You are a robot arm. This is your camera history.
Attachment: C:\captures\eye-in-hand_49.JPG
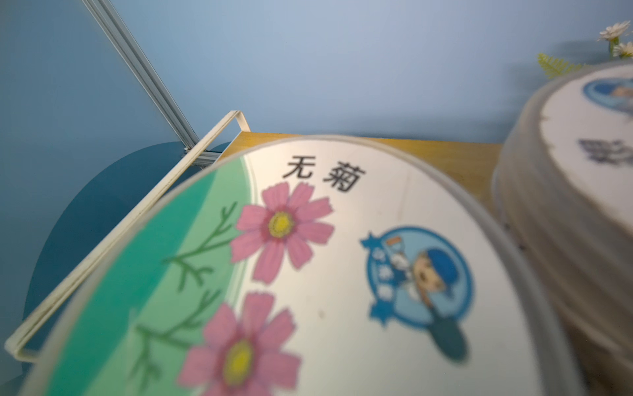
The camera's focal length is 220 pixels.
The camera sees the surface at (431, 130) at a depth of 430 mm.
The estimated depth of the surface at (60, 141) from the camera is 443 mm.
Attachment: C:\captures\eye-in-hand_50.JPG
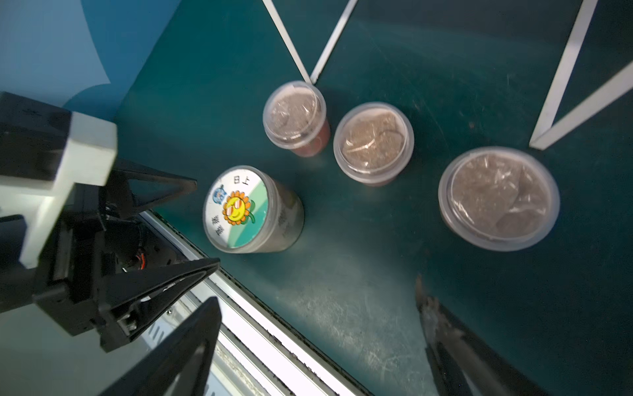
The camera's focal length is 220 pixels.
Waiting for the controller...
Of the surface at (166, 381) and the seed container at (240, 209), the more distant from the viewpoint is the seed container at (240, 209).
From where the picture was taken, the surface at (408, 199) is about 261 mm away.
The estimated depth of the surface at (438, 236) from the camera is 242 mm.
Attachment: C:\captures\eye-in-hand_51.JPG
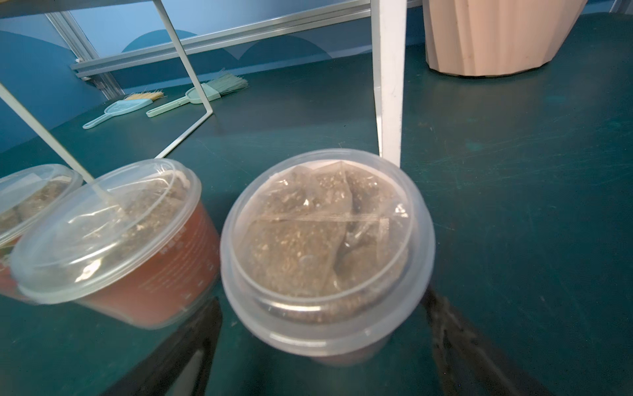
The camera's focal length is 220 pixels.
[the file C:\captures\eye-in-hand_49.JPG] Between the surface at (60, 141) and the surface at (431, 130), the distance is 737 mm.
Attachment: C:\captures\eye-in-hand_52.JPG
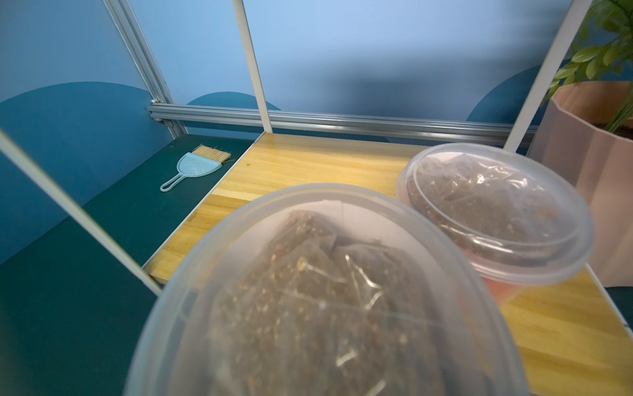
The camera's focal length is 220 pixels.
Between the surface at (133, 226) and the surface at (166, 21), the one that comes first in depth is the surface at (133, 226).
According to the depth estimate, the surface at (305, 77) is 492 mm from the camera.
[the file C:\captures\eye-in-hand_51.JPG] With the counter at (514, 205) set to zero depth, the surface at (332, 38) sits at 352 mm.
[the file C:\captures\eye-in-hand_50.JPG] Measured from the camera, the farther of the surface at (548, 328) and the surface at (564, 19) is the surface at (564, 19).
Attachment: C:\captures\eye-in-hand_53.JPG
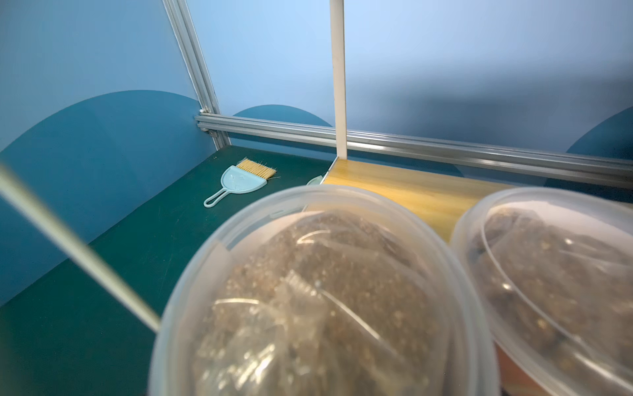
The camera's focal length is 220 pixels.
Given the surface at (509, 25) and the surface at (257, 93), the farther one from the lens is the surface at (257, 93).
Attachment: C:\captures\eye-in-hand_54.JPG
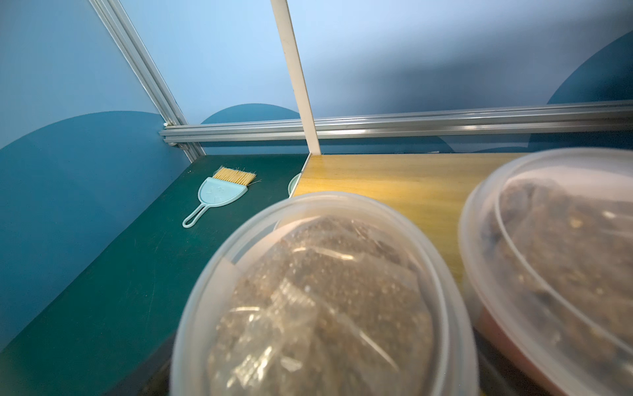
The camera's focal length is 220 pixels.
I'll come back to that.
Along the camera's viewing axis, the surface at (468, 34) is 325 mm out.
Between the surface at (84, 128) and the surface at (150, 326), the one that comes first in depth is the surface at (150, 326).
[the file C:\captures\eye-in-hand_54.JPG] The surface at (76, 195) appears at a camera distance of 404 mm.
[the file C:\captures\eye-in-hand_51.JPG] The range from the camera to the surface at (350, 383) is 94 mm.
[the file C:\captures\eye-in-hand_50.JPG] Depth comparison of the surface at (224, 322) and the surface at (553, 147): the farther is the surface at (224, 322).
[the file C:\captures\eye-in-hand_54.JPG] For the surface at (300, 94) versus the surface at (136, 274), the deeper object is the surface at (136, 274).
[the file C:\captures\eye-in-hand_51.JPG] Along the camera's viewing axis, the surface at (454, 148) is 201 mm out.
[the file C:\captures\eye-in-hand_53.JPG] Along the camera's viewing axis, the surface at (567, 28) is 293 mm out.
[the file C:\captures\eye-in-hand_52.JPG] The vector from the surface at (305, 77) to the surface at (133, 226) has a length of 448 mm.
